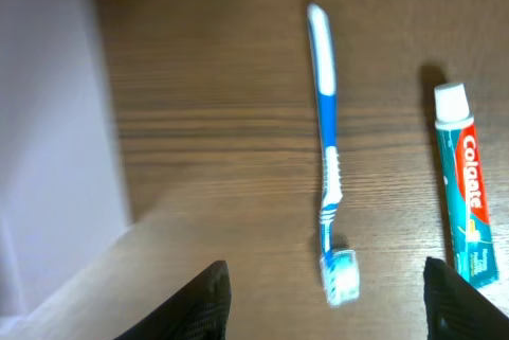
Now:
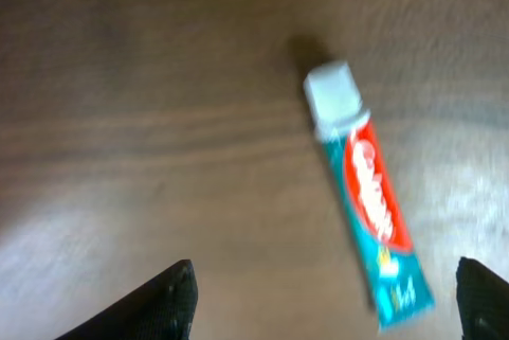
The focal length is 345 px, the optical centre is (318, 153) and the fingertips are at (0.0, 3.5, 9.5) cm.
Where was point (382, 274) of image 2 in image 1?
[467, 239]
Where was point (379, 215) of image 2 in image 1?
[472, 193]
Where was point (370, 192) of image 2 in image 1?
[468, 174]
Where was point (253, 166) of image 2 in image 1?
[380, 152]
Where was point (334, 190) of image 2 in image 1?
[438, 172]
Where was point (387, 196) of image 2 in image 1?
[480, 179]
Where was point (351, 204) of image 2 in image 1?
[455, 181]
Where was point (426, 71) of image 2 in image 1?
out of view
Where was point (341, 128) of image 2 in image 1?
[454, 126]
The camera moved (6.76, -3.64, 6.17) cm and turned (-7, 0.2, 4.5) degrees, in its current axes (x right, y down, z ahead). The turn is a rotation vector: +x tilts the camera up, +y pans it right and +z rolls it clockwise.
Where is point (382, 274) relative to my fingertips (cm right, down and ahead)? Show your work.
Same point in image 1: (467, 239)
Lens distortion: small
Corrected for the turn = (467, 239) rotated by (7, -0.2, -4.5) degrees = (467, 184)
Parallax in y = 184 - 274 = -90 px
Pixels from centre = 184 - 153 = 31 px
Depth = (focal length * move down - pixels from centre * move ahead) / parallax = (345 * (-3.64) - 31 * 6.17) / (-90) = (-1255.8 - 191.27) / (-90) = -1447.07 / (-90) = 16.1 cm
Right of the camera = (x - centre x) * depth / focal length = (382 - 318) * 16.1 / 345 = 3.0 cm
Down from the camera = (y - centre y) * depth / focal length = (274 - 153) * 16.1 / 345 = 5.6 cm
Offset = (right, down, depth) - fingertips = (3.0, 5.6, 16.1) - (0.0, 3.5, 9.5) = (3.0, 2.1, 6.6) cm
Between the fingers? no
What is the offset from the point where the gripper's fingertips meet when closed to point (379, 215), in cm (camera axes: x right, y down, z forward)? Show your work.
Same point in image 1: (472, 193)
Lens distortion: small
Corrected for the turn = (472, 193) rotated by (7, -0.2, -4.5) degrees = (471, 139)
Parallax in x = 471 - 379 = 92 px
Pixels from centre = 471 - 318 = 153 px
Depth = (focal length * move right - pixels from centre * move ahead) / parallax = (345 * 6.76 - 153 * 6.17) / 92 = (2332.2 - 944.01) / 92 = 1388.19 / 92 = 15.1 cm
Right of the camera = (x - centre x) * depth / focal length = (379 - 318) * 15.1 / 345 = 2.7 cm
Down from the camera = (y - centre y) * depth / focal length = (215 - 153) * 15.1 / 345 = 2.7 cm
Offset = (right, down, depth) - fingertips = (2.7, 2.7, 15.1) - (0.0, 3.5, 9.5) = (2.7, -0.8, 5.6) cm
Between the fingers? no
